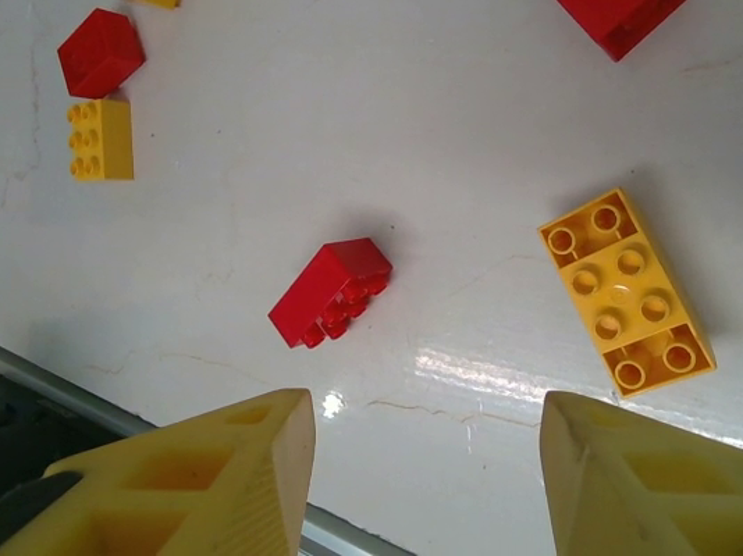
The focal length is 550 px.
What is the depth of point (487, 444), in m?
0.23
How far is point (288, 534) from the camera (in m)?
0.08
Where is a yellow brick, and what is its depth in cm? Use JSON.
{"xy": [99, 142], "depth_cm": 32.2}
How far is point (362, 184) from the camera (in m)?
0.25
